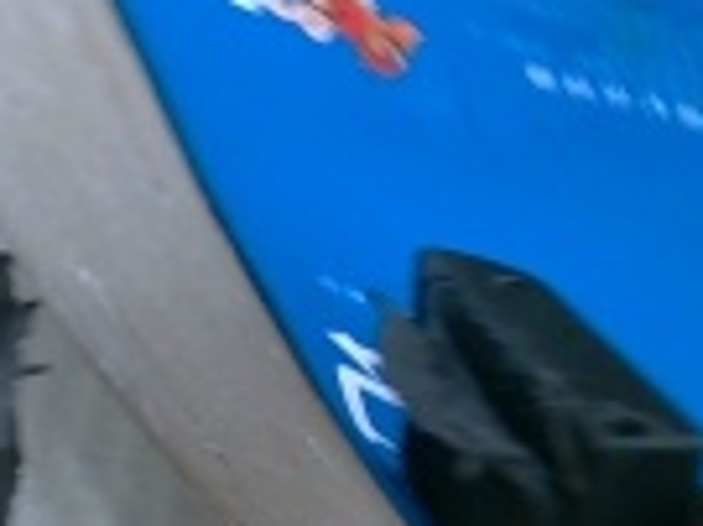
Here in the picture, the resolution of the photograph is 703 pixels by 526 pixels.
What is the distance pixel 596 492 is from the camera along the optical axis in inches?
3.01

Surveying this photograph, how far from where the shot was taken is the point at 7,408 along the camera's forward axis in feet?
0.276

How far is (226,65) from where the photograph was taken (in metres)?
0.179

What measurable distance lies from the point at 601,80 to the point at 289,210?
0.232ft

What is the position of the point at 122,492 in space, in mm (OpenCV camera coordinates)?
(-29, 28, 138)

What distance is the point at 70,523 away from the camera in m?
0.130

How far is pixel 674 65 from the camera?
0.217 metres

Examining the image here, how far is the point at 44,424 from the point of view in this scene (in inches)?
5.50

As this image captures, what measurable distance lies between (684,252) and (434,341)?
9.3cm

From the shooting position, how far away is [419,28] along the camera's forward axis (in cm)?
20.0

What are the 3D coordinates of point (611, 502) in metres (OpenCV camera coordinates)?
(0.016, 0.015, 0.077)

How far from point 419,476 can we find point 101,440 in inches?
2.36

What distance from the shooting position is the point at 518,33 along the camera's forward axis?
20.8 centimetres

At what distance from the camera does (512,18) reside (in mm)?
210

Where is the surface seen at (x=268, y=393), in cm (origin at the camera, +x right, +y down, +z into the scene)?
(-0.8, 1.2, 10.2)

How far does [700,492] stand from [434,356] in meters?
0.029
